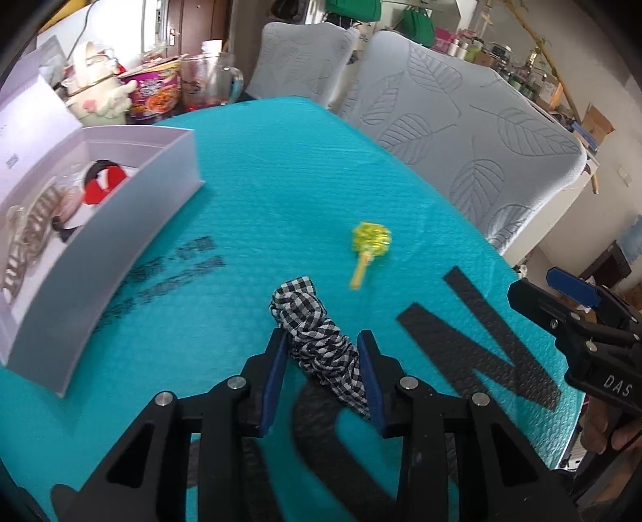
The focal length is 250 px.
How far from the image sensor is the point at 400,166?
256 mm

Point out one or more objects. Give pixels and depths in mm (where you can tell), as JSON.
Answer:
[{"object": "open white box", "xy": [133, 225], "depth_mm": 133}, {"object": "white teapot", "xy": [96, 92]}, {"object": "teal bubble mat", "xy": [281, 181], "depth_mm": 218}, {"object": "glass mug", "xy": [209, 80]}, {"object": "yellow lollipop-shaped stick", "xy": [371, 241], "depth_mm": 169}, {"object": "noodle cup", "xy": [155, 90], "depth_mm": 271}]

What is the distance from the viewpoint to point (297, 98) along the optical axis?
1.052ft

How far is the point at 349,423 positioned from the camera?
116mm

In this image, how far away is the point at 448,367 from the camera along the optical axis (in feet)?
0.467

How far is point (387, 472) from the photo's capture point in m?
0.100

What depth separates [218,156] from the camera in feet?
0.745

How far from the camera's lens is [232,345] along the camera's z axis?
0.428ft

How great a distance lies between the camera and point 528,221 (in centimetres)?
27.8

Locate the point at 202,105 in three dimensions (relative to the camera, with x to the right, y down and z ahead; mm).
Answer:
(-180, -255, 283)

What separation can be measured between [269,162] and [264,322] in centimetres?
16.8

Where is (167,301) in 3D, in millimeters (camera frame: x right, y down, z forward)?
(-98, 19, 136)

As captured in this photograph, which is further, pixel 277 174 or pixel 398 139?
pixel 398 139

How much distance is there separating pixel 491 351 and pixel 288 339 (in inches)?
6.22

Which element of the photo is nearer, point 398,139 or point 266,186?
point 266,186

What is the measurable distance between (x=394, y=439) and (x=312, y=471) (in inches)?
1.96

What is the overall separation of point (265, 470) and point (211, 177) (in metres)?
0.236

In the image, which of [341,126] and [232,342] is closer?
[232,342]
